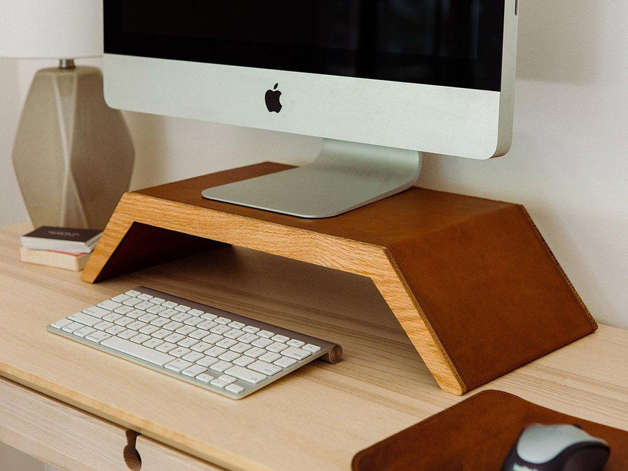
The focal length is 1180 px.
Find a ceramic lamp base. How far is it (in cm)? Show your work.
Position in the image: (71, 151)
Opposite edges: (66, 69), (77, 226)
Span in pixels = √((77 - 66)² + (226 - 69)²) = 157 px
Real span ≈ 22.6 cm
Distance from the camera = focal length · real span / span in pixels = 1180 · 22.6 / 157 = 169.9 cm
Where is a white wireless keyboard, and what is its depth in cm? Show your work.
Position in the image: (193, 341)
Opposite edges: (50, 324), (339, 359)
Span in pixels = √((339 - 50)² + (359 - 324)²) = 291 px
Real span ≈ 30.9 cm
Distance from the camera = focal length · real span / span in pixels = 1180 · 30.9 / 291 = 125.3 cm
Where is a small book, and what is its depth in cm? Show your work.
Position in the image: (61, 239)
Opposite edges: (21, 239), (97, 240)
Span in pixels = √((97 - 21)² + (240 - 239)²) = 76 px
Real span ≈ 9.9 cm
Distance from the camera = focal length · real span / span in pixels = 1180 · 9.9 / 76 = 153.7 cm
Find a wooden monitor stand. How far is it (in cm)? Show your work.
Position in the image: (387, 242)
Opposite edges: (119, 208), (594, 321)
Span in pixels = √((594 - 119)² + (321 - 208)²) = 488 px
Real span ≈ 52.9 cm
Distance from the camera = focal length · real span / span in pixels = 1180 · 52.9 / 488 = 127.9 cm
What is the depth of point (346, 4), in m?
1.318
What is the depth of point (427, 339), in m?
1.181
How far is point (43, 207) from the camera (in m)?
1.707
